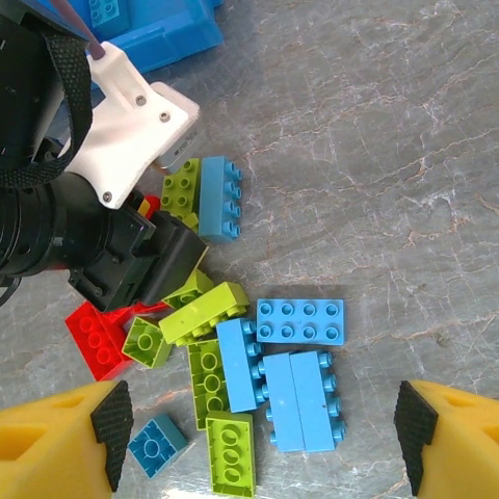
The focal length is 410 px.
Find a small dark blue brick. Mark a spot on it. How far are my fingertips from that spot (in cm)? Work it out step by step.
Where the fingertips would meet: at (262, 398), depth ~ 9.3 cm
Small dark blue brick: at (157, 443), depth ~ 30.6 cm
Forward = object depth - fingertip depth = 30.6 - 9.3 = 21.3 cm
Right of the fingertips ~ -7.9 cm
Down from the fingertips ~ 11.4 cm
Total distance = sqrt(forward**2 + right**2 + down**2) = sqrt(21.3**2 + (-7.9)**2 + 11.4**2) = 25.4 cm
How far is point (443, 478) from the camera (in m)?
0.07
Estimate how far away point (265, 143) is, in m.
0.35
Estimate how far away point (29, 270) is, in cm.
20.2
